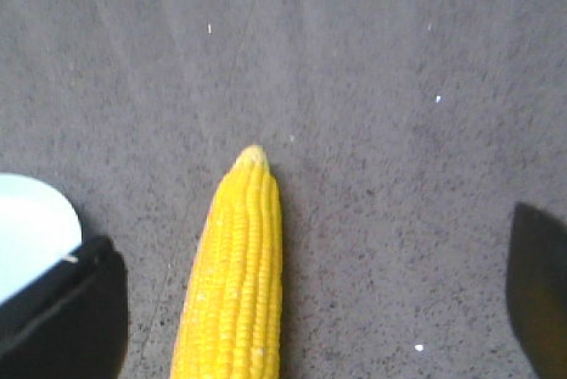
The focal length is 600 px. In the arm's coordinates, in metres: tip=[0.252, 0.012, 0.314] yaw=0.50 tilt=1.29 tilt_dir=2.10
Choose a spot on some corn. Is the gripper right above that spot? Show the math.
Corn: at (228, 346)
Spot straight below the gripper: below the image
Offset right in the image ≈ -0.060 m
Offset up in the image ≈ 0.084 m
Image right, in the arm's axes = (cos(yaw), sin(yaw)) = (cos(0.50), sin(0.50)) = (0.878, 0.479)
Image up, in the arm's axes = (-sin(yaw), cos(yaw)) = (-0.479, 0.878)
Move = offset right · image right + offset up · image up = -0.060 · (0.878, 0.479) + 0.084 · (-0.479, 0.878) = (-0.093, 0.045) m
Target = tip + move = (0.252, 0.012) + (-0.093, 0.045) = (0.159, 0.057) m
Length of the move = √((-0.093)² + 0.045²) = 0.103 m
Lined up (within 0.02 m)? 0.103 ≥ 0.02, so no
